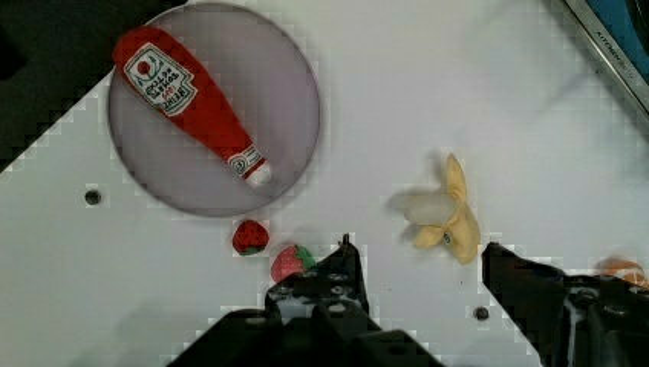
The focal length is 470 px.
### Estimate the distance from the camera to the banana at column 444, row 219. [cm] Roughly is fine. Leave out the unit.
56

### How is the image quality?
The picture is fairly bright but low in resolution, with blocky compression marks.

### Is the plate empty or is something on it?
Something is on it: a red ketchup bottle toy is lying on its side.

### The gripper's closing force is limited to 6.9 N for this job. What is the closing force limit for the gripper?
6.9 N

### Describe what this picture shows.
A black gripper reaches over a white table holding a round plate with a plush-looking ketchup bottle, two strawberry-like items, a peeled toy banana and a partly hidden orange item.

